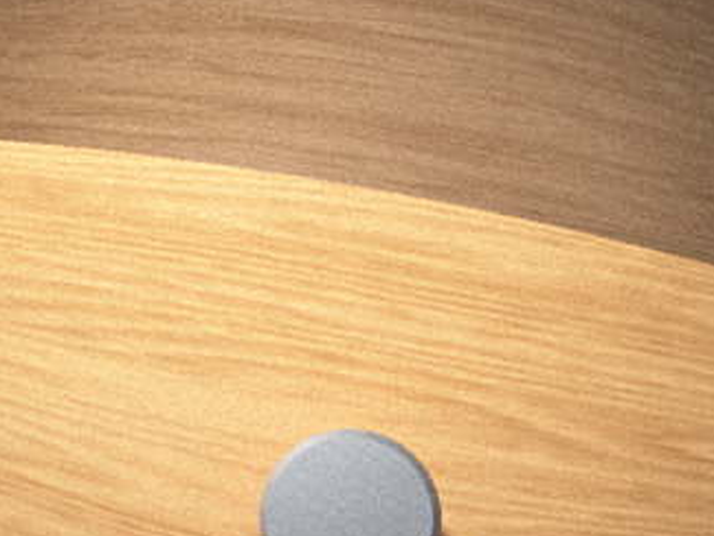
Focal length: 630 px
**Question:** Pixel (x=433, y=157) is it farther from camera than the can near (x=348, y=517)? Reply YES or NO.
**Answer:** YES

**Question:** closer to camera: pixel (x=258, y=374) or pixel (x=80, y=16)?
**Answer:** pixel (x=258, y=374)

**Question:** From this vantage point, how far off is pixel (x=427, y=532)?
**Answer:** roughly 23 cm

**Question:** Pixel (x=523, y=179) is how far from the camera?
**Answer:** roughly 121 cm

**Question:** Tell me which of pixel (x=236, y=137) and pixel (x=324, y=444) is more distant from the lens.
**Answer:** pixel (x=236, y=137)

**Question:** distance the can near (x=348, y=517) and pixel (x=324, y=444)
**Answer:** roughly 3 cm

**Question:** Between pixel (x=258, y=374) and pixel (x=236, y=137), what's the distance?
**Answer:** roughly 96 cm

